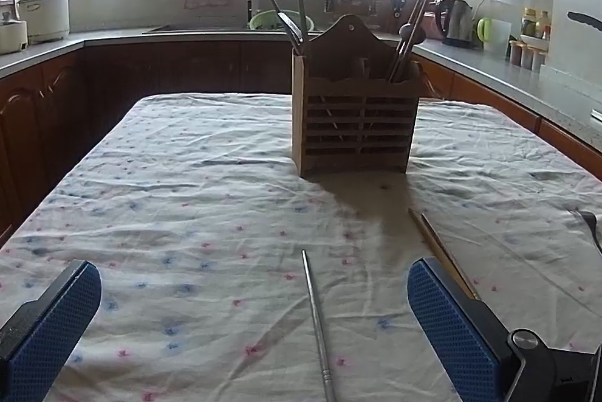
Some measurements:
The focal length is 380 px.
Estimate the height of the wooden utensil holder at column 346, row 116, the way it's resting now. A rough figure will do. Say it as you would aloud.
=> six inches
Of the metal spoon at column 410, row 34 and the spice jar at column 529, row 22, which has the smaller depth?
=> the metal spoon
